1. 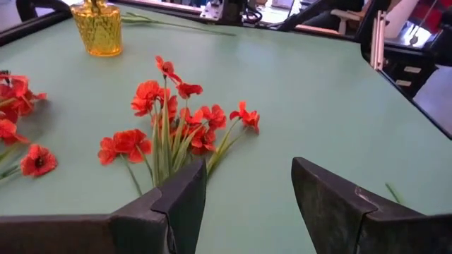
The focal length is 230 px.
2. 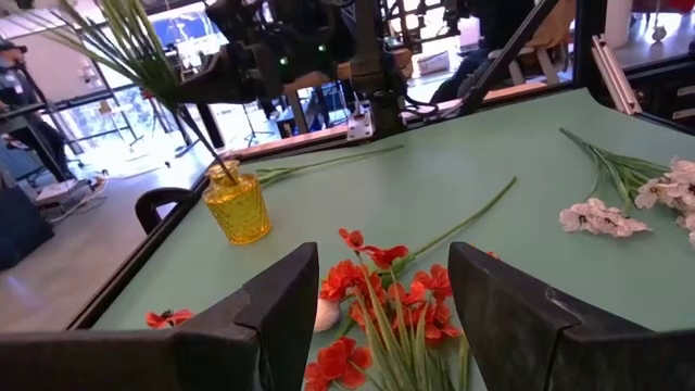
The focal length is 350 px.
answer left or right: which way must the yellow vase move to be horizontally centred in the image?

right

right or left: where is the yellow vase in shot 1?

left

